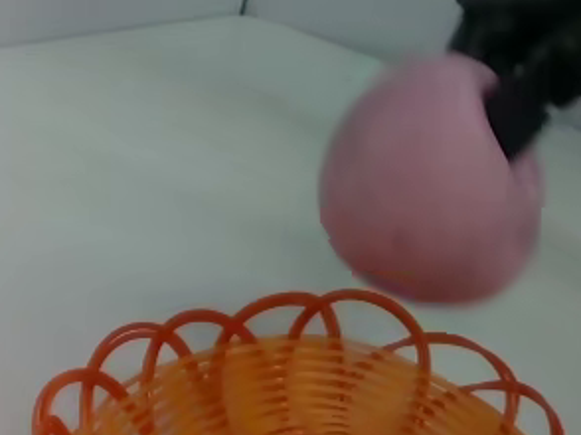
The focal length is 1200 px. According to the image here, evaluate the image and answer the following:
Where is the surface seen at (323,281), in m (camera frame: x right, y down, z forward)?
(0.013, 0.026, 0.479)

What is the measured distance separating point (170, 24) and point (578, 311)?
40.3 cm

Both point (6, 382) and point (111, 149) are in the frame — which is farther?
point (111, 149)

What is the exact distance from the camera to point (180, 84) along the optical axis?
27.18 inches

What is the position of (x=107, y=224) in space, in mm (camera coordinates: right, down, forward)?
(-73, 3, 481)

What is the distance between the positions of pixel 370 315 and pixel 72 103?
0.23 m

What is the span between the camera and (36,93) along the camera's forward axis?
2.005 ft

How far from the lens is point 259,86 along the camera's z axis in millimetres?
733

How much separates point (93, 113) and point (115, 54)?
0.12m

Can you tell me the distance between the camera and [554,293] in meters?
0.53

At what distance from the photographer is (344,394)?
0.35 metres

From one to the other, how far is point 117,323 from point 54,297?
0.03 metres

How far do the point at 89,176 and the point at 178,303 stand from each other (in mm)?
113

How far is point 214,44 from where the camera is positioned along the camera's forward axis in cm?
80.2

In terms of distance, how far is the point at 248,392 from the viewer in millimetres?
332

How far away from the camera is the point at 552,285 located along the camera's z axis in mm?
539

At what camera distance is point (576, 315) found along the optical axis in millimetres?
514

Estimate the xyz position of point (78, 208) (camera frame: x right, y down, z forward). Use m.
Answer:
(-0.086, -0.004, 0.488)

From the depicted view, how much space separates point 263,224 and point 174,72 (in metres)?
0.22

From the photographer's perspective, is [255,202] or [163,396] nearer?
[163,396]
